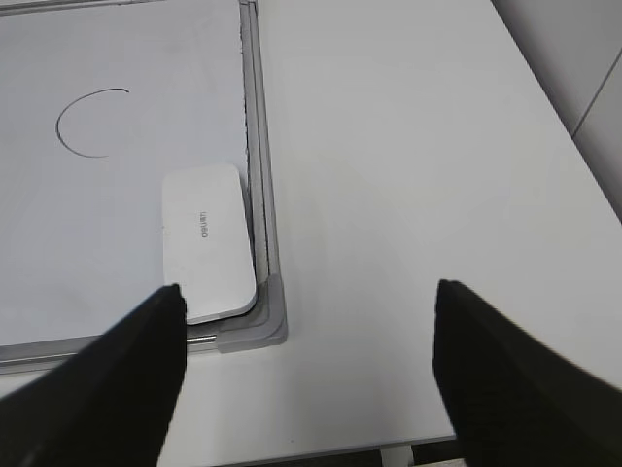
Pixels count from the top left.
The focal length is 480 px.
If one person said the white eraser is left of the faint short stroke and another said the faint short stroke is left of the white eraser, which claim would be wrong, the second claim or the first claim?
The first claim.
Mirror the photo across its vertical centre line. From the white eraser, which way is the faint short stroke now, left or right?
Right.
